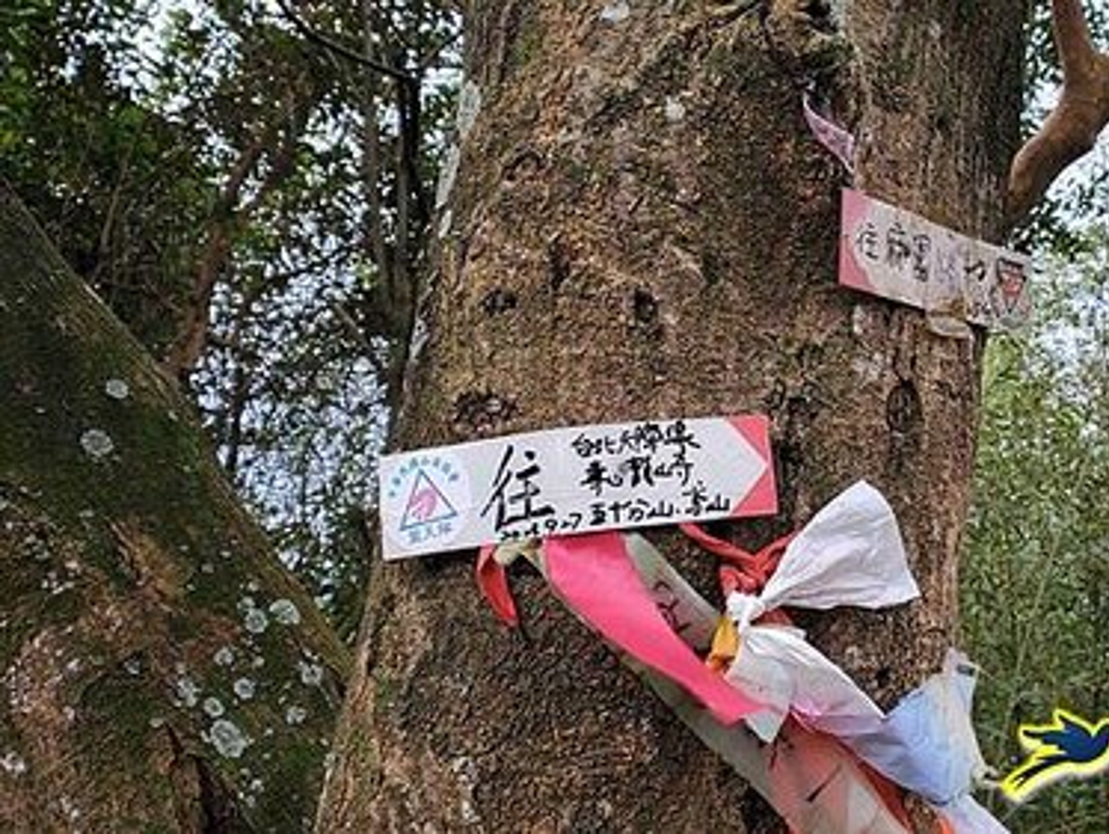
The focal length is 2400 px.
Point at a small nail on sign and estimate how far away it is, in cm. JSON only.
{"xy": [576, 482], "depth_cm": 123.3}
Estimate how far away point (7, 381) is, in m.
1.637
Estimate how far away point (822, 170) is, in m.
1.306
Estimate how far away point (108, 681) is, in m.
1.526
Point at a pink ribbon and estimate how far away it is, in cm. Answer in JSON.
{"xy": [633, 618], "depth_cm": 119.1}
